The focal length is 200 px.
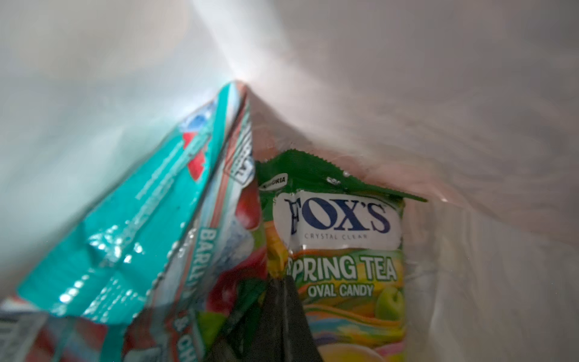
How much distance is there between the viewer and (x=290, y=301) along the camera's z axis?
75mm

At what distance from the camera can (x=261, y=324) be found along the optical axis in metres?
0.066

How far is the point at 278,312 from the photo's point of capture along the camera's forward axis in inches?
2.79
